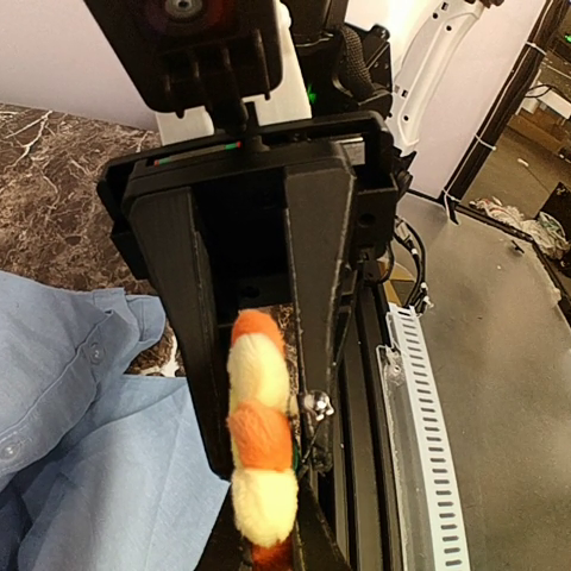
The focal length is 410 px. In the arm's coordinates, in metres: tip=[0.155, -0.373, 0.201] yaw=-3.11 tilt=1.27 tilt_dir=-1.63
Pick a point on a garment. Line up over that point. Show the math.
Garment: pixel (27, 457)
Spot straight below the gripper: (260, 500)
Error right in the picture ≈ -0.090 m
Error up in the picture ≈ 0.036 m
Picture right, in the arm's axes = (cos(yaw), sin(yaw)) = (cos(-3.11), sin(-3.11)) = (-1.000, -0.032)
Picture up, in the arm's axes = (-sin(yaw), cos(yaw)) = (0.032, -1.000)
Move = error right × picture right + error up × picture up = -0.090 × (-1.000, -0.032) + 0.036 × (0.032, -1.000) = (0.091, -0.033) m
New position = tip + move = (0.155, -0.373) + (0.091, -0.033) = (0.246, -0.406) m
Distance to move = √(0.091² + (-0.033)²) = 0.097 m
Lined up to begin with (within 0.02 m)? 0.097 ≥ 0.02, so no
